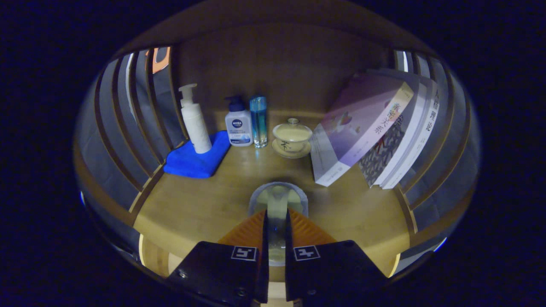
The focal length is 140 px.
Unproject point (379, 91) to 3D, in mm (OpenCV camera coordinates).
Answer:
(153, -111, 138)

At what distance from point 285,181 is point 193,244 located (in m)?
0.202

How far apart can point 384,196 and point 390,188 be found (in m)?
0.033

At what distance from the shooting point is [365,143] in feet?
0.540

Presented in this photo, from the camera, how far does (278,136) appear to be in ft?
0.865

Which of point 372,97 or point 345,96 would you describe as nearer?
point 372,97

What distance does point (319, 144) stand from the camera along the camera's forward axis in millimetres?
274

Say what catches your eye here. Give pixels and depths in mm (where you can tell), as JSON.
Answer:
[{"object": "wooden countertop", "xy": [192, 209], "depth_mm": 180}, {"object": "lotion bottle", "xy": [238, 127], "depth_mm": 286}, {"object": "pump bottle", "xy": [194, 119], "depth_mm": 237}, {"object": "saucer", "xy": [292, 154], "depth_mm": 280}, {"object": "clear glass cup", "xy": [277, 200]}, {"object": "blue cloth", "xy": [188, 164], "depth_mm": 240}]

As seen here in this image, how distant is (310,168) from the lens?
26.6 cm

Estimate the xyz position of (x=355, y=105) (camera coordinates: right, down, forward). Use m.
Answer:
(0.136, -0.100, 0.193)

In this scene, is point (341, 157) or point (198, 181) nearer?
point (341, 157)

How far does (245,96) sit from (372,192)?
13.81 inches

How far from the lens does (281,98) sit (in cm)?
27.5

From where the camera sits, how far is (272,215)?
12.3 centimetres

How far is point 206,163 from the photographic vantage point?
247mm

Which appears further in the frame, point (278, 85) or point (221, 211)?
point (278, 85)

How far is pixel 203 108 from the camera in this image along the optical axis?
11.57 inches

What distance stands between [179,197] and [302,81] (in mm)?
357
